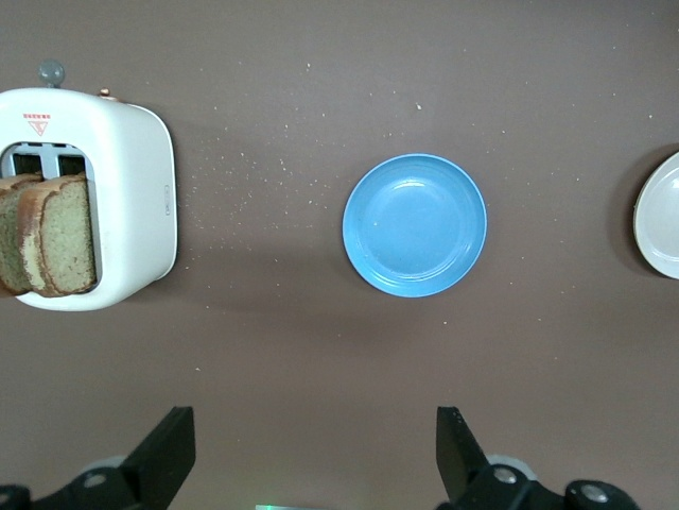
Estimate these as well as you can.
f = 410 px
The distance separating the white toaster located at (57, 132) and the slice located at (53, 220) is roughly 0.093 m.
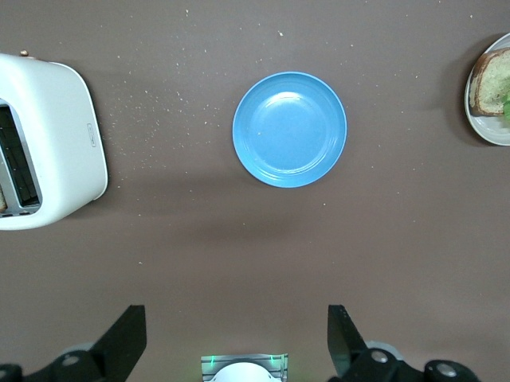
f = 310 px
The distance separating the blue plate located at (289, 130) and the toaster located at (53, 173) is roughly 0.365 m.
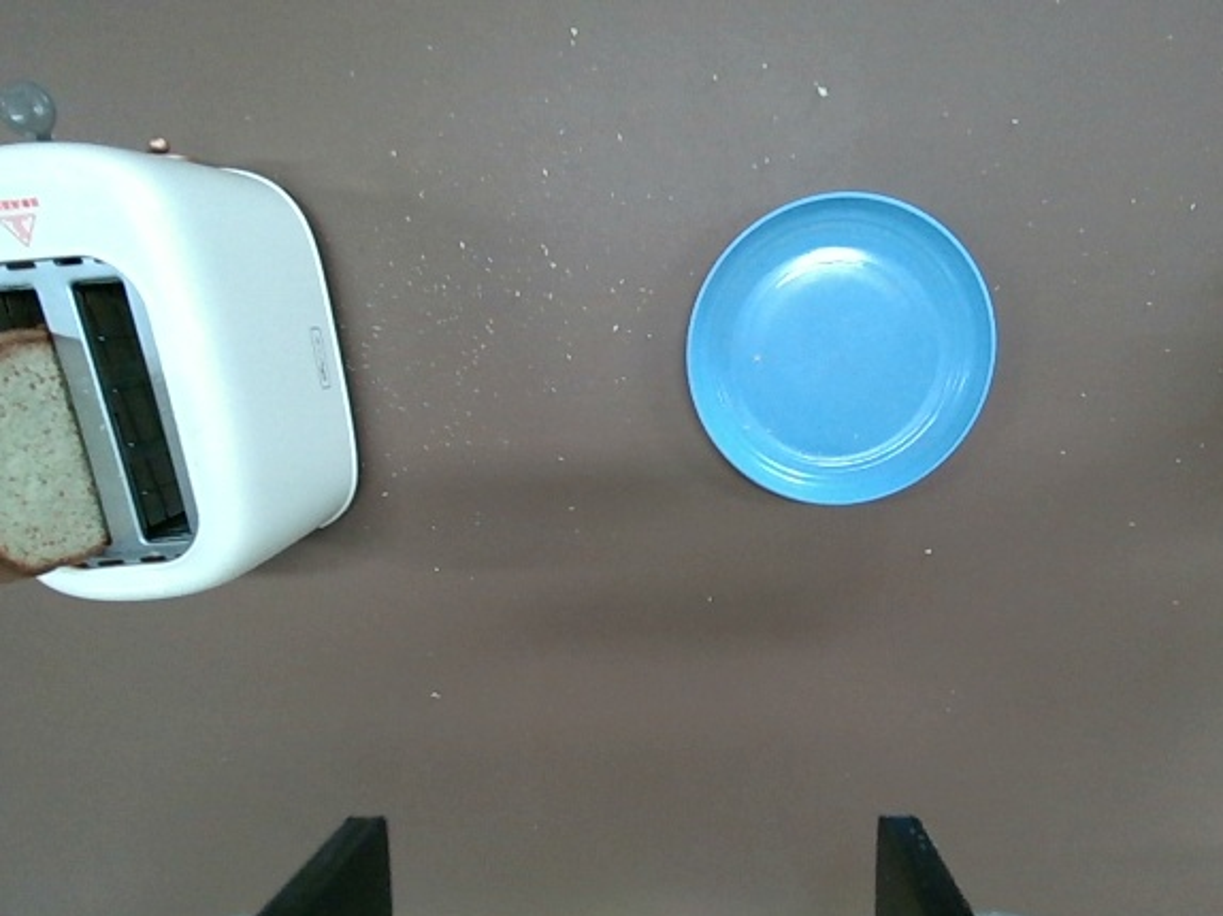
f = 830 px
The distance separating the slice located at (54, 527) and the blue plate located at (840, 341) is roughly 0.446 m.
